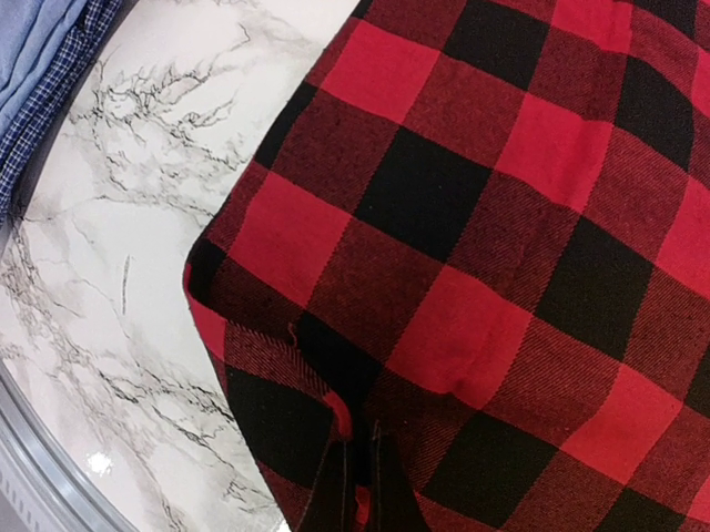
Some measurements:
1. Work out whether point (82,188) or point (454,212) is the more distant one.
Point (82,188)
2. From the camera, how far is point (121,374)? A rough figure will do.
16 cm
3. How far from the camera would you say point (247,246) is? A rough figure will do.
15 cm
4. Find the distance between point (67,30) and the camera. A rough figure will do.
16 cm
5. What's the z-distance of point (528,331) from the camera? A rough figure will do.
12 cm
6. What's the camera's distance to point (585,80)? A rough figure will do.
12 cm
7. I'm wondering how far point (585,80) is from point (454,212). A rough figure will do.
8 cm
